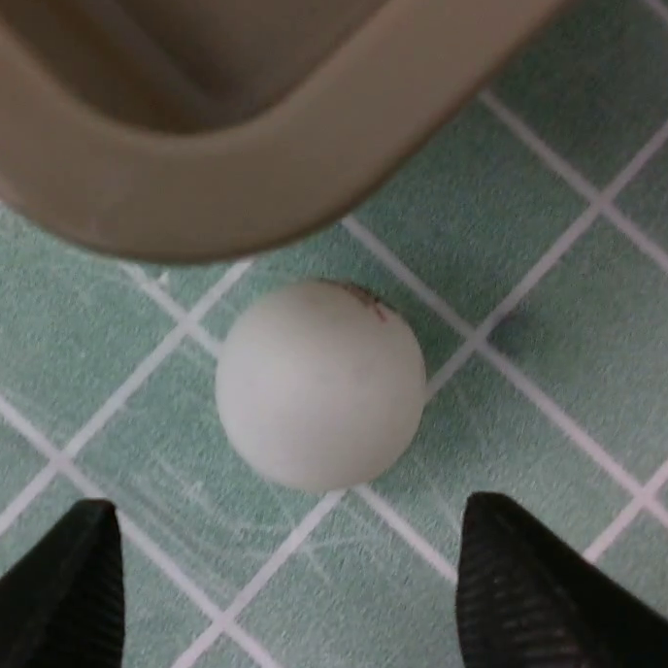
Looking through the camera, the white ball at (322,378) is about 6 inches away.
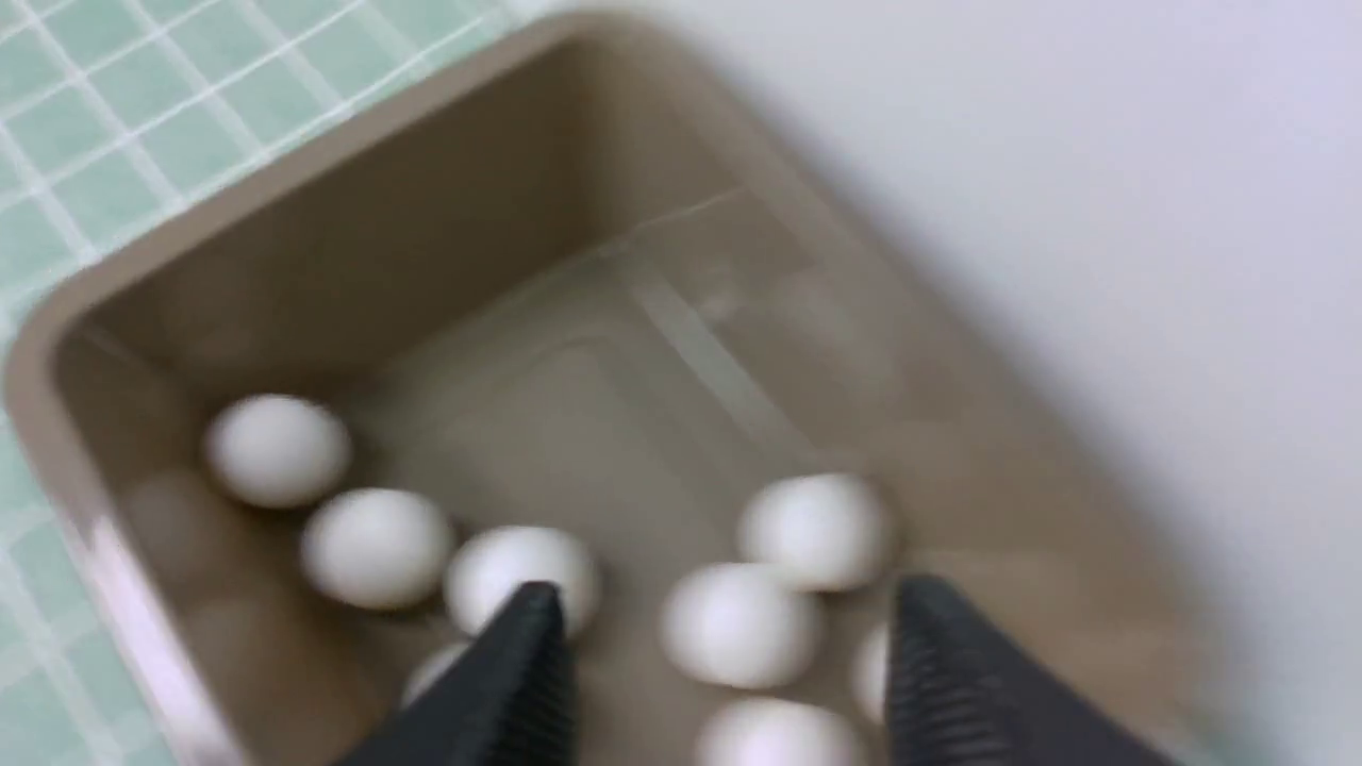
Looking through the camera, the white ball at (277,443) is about 13 inches away.
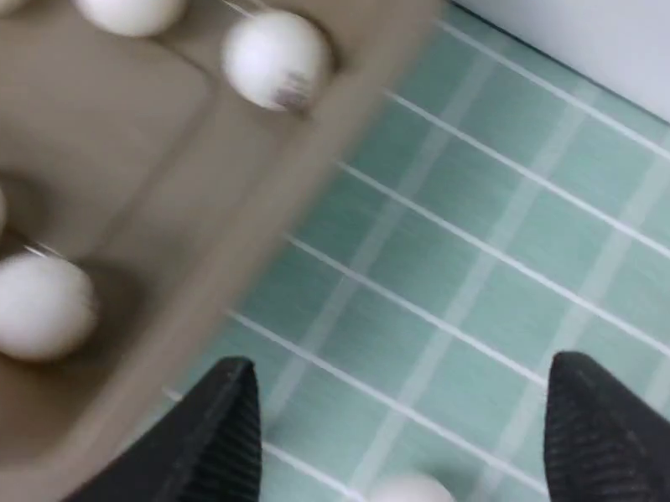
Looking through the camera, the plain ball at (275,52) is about 11 inches away.
